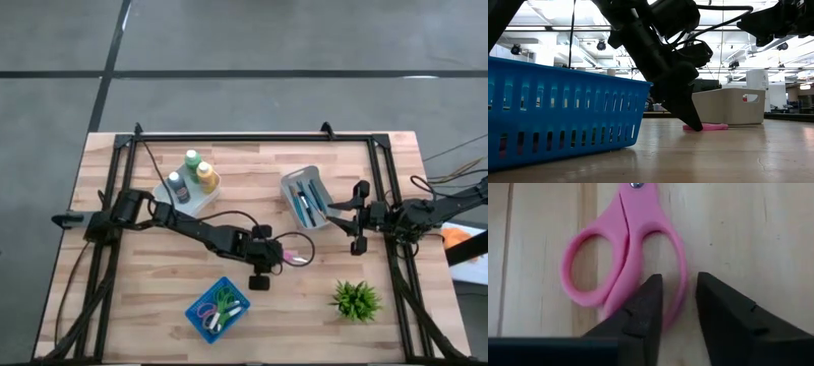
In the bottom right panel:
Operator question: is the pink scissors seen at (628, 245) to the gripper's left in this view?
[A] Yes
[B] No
[A]
